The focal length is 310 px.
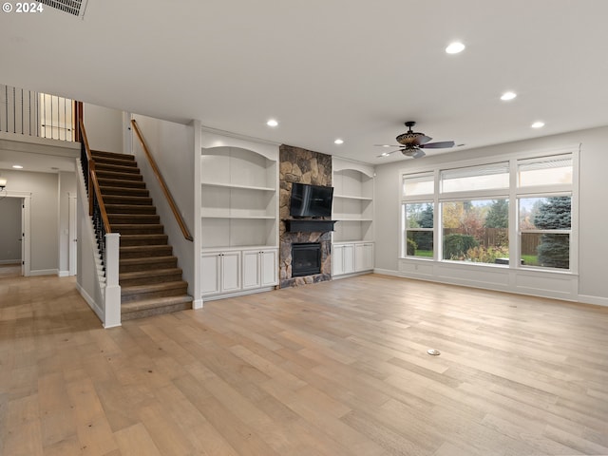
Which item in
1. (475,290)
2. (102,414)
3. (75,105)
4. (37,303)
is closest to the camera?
(102,414)

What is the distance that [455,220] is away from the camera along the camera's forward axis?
7.04 metres

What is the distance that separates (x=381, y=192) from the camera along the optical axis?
8367 mm

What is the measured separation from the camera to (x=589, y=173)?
17.3 ft

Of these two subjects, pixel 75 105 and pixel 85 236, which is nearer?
pixel 85 236

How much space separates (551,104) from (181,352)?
554 cm

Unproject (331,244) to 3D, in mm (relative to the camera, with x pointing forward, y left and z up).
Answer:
(7477, -651, -400)

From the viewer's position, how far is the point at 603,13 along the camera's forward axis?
7.72 ft

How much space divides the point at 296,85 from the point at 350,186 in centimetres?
498

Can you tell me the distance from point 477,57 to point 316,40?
1.58 meters

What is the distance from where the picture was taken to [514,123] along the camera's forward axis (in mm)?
4961

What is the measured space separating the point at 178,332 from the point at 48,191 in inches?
294

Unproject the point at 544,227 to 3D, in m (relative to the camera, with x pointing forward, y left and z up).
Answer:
(5.79, -4.49, 0.01)

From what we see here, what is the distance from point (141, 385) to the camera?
2582 mm

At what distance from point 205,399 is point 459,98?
436 centimetres

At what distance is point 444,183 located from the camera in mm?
7203

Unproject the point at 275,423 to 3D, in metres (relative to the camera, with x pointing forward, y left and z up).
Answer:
(2.09, 0.19, -1.31)

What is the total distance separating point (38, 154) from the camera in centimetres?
638

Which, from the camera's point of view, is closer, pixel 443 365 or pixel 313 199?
pixel 443 365

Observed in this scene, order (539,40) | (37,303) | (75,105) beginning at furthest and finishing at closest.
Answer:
(75,105) → (37,303) → (539,40)

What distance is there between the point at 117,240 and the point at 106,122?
6.41 m

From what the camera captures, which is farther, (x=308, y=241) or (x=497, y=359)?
(x=308, y=241)

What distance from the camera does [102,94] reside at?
12.6 ft
